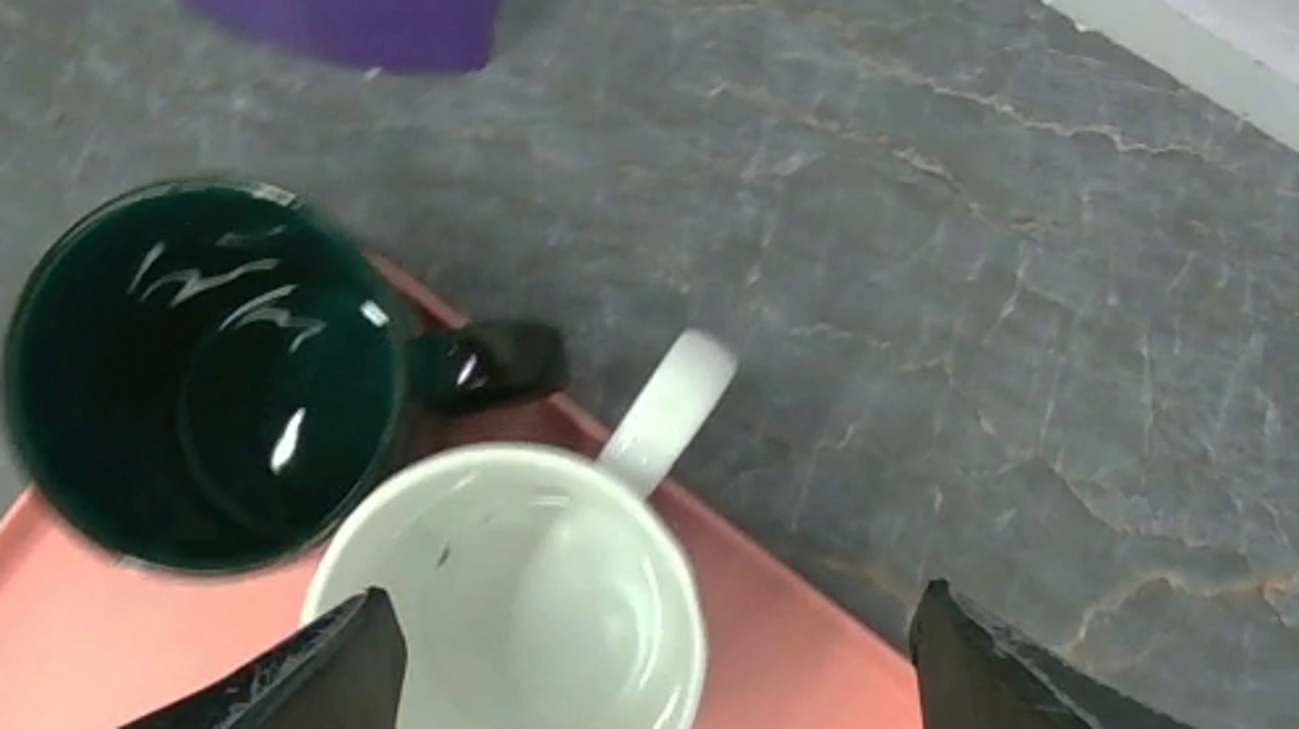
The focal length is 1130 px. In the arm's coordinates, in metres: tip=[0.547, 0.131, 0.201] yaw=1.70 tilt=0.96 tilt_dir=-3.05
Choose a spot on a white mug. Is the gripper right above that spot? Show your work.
White mug: pixel (524, 557)
Going straight down, the gripper lands at: (634, 594)
Gap right in the picture ≈ -0.028 m
Gap up in the picture ≈ 0.009 m
Picture right, in the arm's axes = (cos(yaw), sin(yaw)) = (cos(1.70), sin(1.70)) = (-0.129, 0.992)
Picture up, in the arm's axes = (-sin(yaw), cos(yaw)) = (-0.992, -0.129)
Move = gap right · picture right + gap up · picture up = -0.028 · (-0.129, 0.992) + 0.009 · (-0.992, -0.129) = (-0.005, -0.029) m
Target = tip + move = (0.547, 0.131) + (-0.005, -0.029) = (0.542, 0.102) m
Distance to move = √((-0.005)² + (-0.029)²) = 0.029 m
Lined up (within 0.02 m)? 0.029 ≥ 0.02, so no
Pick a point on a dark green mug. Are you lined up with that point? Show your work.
Dark green mug: pixel (231, 369)
Going straight down, the gripper lands at: (634, 594)
Gap right in the picture ≈ -0.114 m
Gap up in the picture ≈ 0.063 m
Picture right, in the arm's axes = (cos(yaw), sin(yaw)) = (cos(1.70), sin(1.70)) = (-0.129, 0.992)
Picture up, in the arm's axes = (-sin(yaw), cos(yaw)) = (-0.992, -0.129)
Move = gap right · picture right + gap up · picture up = -0.114 · (-0.129, 0.992) + 0.063 · (-0.992, -0.129) = (-0.048, -0.121) m
Target = tip + move = (0.547, 0.131) + (-0.048, -0.121) = (0.499, 0.010) m
Distance to move = √((-0.048)² + (-0.121)²) = 0.130 m
Lined up (within 0.02 m)? 0.130 ≥ 0.02, so no
